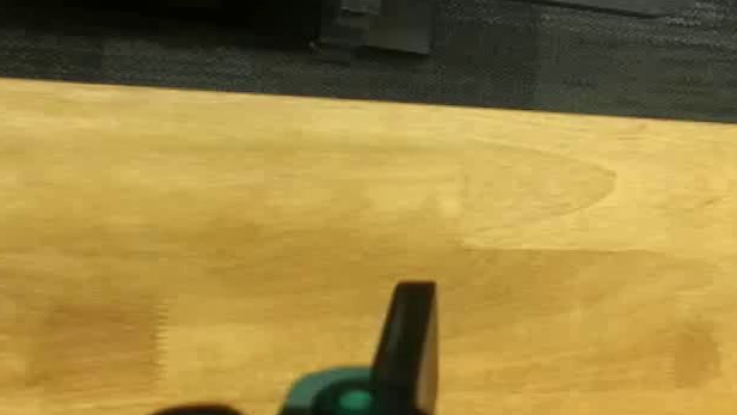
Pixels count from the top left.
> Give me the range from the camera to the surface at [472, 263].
It's roughly 17.7 in from the lens.
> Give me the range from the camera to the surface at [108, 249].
It's roughly 16.9 in from the lens.
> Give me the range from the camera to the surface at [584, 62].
It's roughly 50.6 in from the lens.
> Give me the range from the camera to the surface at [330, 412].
It's roughly 4.5 in from the lens.
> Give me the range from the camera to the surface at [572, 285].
It's roughly 18.0 in from the lens.
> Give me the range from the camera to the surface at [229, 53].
It's roughly 47.9 in from the lens.
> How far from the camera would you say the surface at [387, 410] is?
Roughly 4.5 in from the viewpoint.
